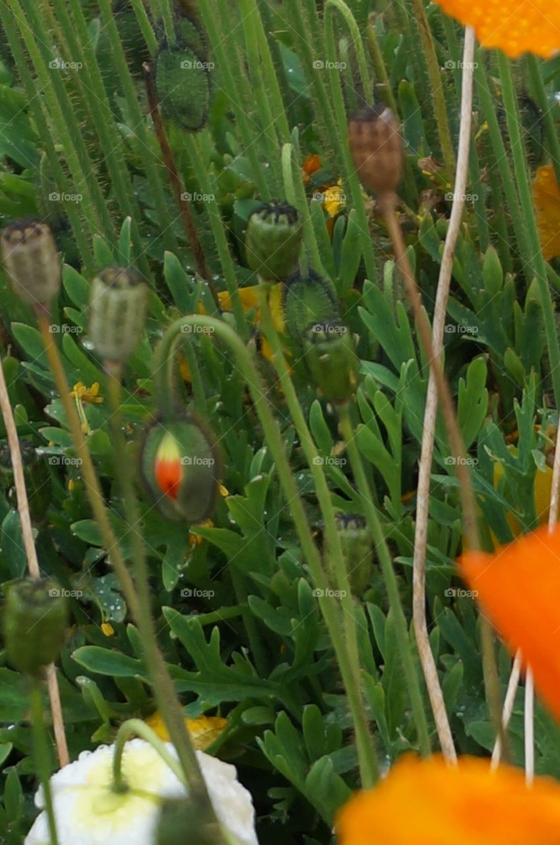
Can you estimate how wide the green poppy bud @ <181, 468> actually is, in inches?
0.6
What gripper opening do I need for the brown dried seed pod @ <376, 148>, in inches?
0.3
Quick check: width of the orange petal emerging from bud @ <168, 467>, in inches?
0.2
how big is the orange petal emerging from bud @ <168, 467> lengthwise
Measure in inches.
0.5
